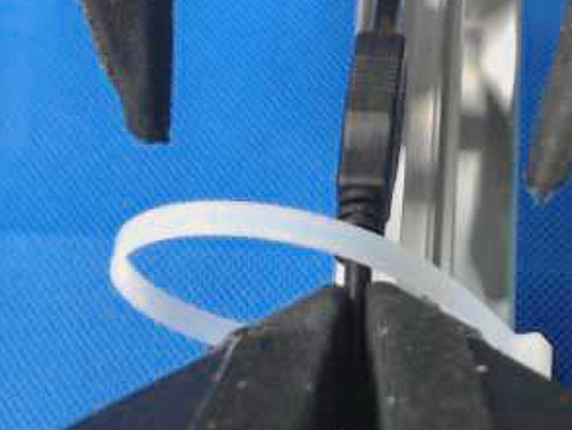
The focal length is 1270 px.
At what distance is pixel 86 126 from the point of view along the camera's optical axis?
9.93 inches

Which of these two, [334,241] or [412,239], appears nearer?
[334,241]

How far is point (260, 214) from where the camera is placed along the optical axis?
150 mm

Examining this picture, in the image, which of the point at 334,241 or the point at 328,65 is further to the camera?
the point at 328,65

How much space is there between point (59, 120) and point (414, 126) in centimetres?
7.5

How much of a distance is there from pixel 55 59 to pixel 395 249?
0.375ft

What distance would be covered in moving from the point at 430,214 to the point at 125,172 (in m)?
0.066

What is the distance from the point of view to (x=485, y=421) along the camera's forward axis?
94mm

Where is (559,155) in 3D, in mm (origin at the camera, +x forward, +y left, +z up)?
(133, -29, 6)

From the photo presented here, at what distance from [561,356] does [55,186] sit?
100mm

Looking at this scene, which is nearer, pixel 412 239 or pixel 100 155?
pixel 412 239

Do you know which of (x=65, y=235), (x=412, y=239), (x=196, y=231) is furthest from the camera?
(x=65, y=235)

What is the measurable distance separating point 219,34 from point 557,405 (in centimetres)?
17.3

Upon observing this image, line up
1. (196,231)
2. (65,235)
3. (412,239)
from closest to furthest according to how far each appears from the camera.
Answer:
(196,231)
(412,239)
(65,235)

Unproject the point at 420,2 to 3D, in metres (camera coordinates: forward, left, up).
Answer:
(0.230, -0.024, 0.038)

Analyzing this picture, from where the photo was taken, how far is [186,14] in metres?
0.264

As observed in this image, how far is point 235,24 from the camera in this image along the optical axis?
262 mm

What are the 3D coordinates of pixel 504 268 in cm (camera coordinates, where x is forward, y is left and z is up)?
(20.1, -3.5, -0.9)

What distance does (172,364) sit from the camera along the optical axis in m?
0.226

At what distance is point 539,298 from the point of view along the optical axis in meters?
0.227

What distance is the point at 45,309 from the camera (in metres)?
0.233

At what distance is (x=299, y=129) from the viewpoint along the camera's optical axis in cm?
24.8

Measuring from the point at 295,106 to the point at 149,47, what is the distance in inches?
4.59
